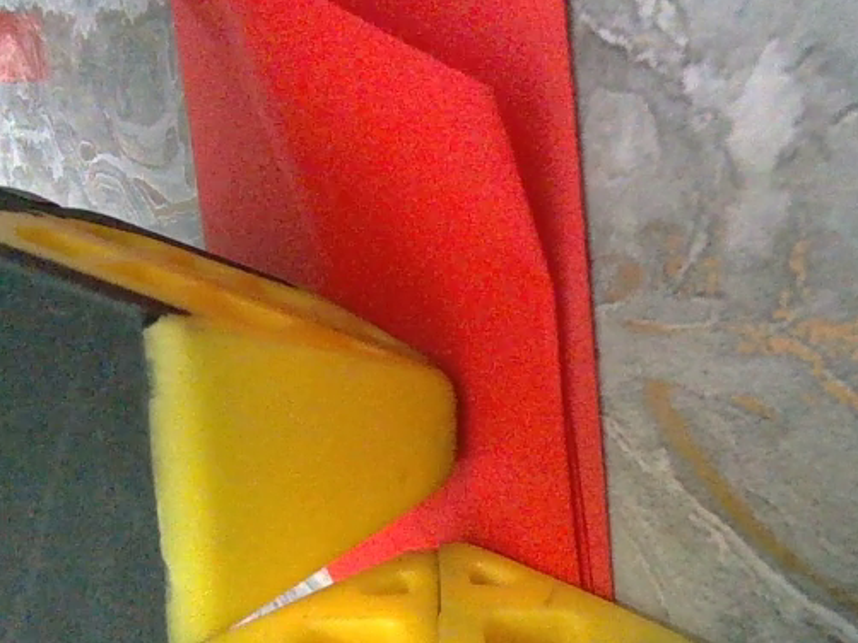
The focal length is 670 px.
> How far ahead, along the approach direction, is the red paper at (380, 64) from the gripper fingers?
Roughly 0.9 in.
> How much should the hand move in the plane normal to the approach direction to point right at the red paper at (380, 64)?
You'd move 0.3 in to the left and 2.6 in up.
